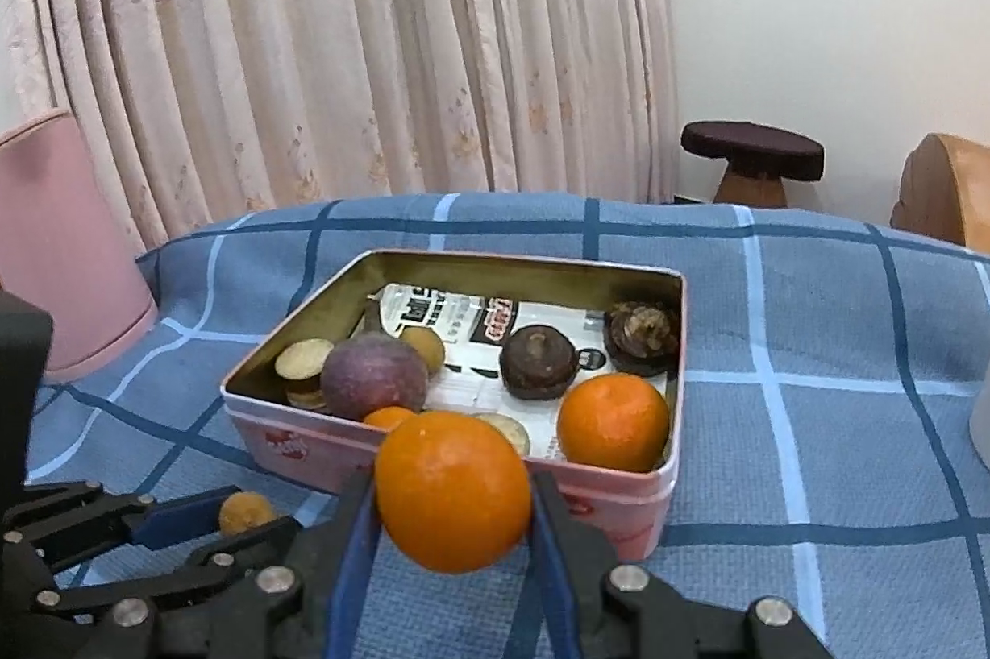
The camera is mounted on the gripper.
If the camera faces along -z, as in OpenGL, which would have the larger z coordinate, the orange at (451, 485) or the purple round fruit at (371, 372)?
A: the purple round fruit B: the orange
B: the orange
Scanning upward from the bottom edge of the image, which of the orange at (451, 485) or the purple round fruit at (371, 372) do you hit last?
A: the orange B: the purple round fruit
B: the purple round fruit
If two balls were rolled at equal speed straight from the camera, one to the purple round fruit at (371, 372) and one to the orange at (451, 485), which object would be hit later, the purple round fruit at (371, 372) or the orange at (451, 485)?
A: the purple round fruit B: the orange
A: the purple round fruit
